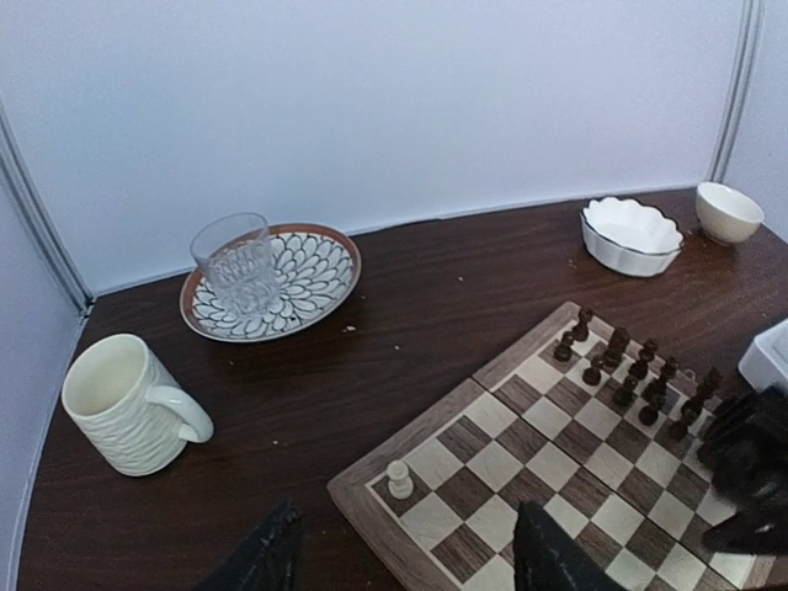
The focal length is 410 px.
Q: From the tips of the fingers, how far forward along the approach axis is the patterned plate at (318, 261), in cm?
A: The patterned plate at (318, 261): 40.2 centimetres.
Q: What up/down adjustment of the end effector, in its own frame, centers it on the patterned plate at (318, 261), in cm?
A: You'd move 6.4 centimetres down.
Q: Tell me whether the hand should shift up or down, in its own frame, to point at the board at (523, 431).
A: Move down.
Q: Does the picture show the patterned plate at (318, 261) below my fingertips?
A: No.
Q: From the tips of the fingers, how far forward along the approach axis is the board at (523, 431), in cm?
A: The board at (523, 431): 16.4 centimetres.
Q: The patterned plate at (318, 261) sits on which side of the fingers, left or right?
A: I'm going with left.
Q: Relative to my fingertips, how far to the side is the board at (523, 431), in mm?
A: Roughly 85 millimetres right.
